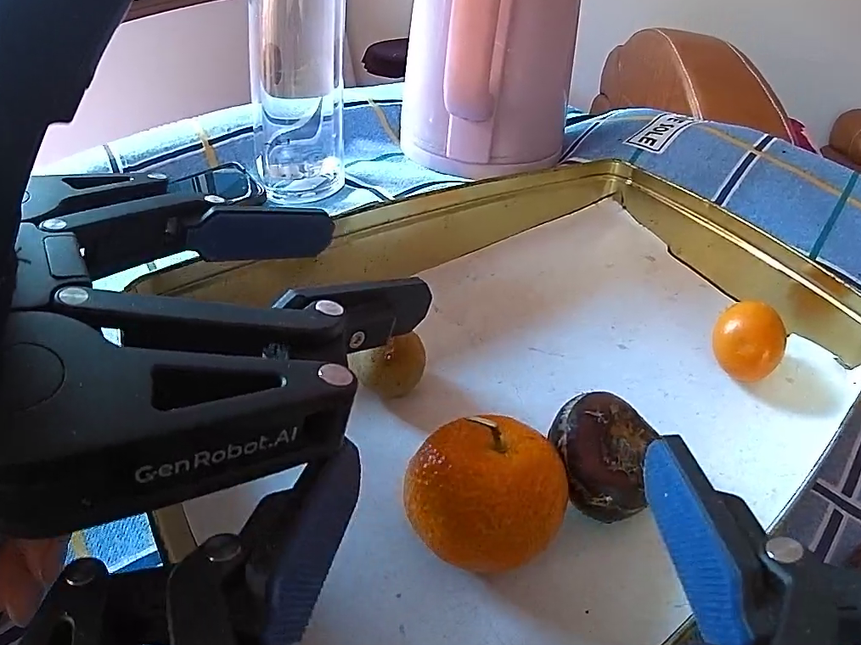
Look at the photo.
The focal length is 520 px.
**Roughly how far is the small yellow-brown round fruit near (391, 372) from the orange near (486, 483) in the actual scene?**
7.1 centimeters.

**Which is at less depth: the orange near (486, 483) or the small yellow-brown round fruit near (391, 372)?**
The orange.

**Does a 3 centimeters opening suffice to grasp the orange near (486, 483) across its width?**
Nope.

